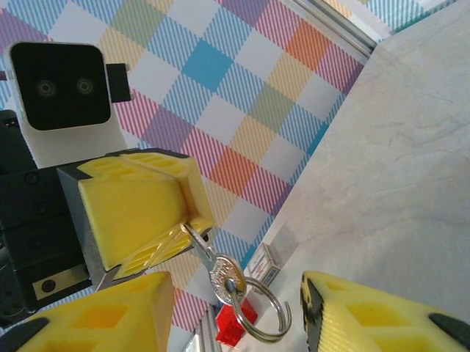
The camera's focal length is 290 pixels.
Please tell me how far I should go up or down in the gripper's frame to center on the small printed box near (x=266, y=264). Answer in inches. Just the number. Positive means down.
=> 11.6
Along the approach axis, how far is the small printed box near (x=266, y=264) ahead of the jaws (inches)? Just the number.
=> 12.8
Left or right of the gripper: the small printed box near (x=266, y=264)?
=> right
